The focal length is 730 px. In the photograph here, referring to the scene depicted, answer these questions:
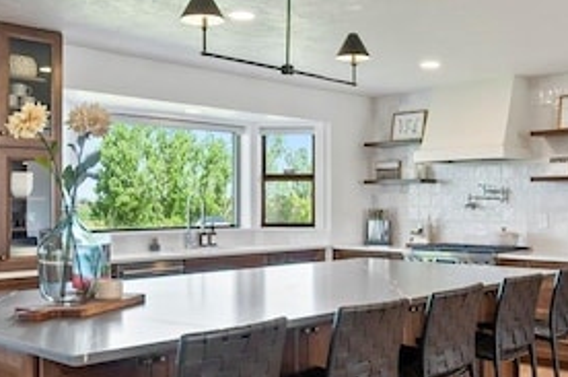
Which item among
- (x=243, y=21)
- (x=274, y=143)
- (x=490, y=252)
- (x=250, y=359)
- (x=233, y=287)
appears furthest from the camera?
(x=274, y=143)

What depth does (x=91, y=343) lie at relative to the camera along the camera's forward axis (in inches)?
83.3

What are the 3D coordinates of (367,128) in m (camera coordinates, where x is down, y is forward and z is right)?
(-0.61, 7.37, 0.86)

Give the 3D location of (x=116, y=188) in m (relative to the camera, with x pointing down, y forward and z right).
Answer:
(0.00, 6.00, -1.33)

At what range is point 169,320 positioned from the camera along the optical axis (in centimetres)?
250

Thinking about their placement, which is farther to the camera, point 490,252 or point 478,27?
point 490,252

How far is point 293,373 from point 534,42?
3.04 metres

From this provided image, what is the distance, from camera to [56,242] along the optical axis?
2676mm

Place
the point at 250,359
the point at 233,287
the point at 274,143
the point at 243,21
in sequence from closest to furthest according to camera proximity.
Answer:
the point at 250,359 < the point at 233,287 < the point at 243,21 < the point at 274,143

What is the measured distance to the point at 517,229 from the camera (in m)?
6.22

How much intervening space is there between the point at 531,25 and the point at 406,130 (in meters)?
2.71

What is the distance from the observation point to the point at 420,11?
405 cm

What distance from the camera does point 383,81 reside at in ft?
21.0

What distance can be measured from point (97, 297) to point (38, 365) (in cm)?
66

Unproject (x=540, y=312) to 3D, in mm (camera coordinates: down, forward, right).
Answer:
(898, 5114, 1867)

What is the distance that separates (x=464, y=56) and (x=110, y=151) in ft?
9.51

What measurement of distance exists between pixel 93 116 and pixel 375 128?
16.0 ft

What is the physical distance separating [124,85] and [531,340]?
3438 mm

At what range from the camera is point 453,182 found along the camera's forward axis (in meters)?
6.72

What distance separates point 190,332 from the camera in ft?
7.18

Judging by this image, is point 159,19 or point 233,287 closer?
point 233,287

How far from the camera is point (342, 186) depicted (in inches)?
278

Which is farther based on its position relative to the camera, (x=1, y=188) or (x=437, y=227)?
(x=437, y=227)
